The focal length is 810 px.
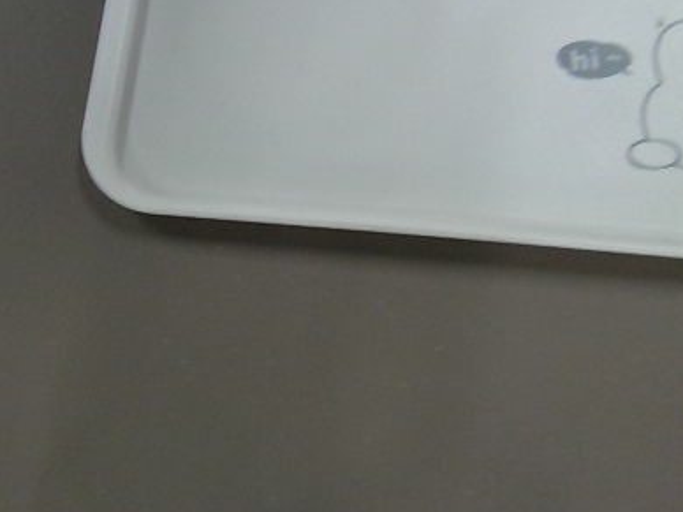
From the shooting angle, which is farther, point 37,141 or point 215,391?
point 37,141

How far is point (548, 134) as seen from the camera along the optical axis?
0.327 m

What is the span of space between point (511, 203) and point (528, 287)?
0.033 meters

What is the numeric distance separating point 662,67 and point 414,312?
0.138 m

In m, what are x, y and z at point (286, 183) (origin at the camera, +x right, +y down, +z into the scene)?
(-0.023, -0.030, 0.331)

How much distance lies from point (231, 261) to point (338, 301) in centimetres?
4.7

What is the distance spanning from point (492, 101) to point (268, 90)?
0.092 m

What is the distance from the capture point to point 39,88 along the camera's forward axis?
347 millimetres

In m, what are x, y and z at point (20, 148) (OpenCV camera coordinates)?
(-0.139, -0.047, 0.343)

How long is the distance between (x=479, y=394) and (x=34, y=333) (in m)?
0.179

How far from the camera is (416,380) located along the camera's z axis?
0.315 metres

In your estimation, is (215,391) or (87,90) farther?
(87,90)

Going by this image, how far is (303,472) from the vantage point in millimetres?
312

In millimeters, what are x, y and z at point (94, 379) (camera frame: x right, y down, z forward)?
(-99, 50, 323)

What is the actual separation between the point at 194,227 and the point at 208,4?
0.328 feet

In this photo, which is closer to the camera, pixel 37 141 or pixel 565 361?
pixel 565 361

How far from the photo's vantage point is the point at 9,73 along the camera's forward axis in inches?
13.76

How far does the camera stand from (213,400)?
319 millimetres

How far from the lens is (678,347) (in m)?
0.311

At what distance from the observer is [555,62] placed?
1.090 feet

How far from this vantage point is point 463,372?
315 mm
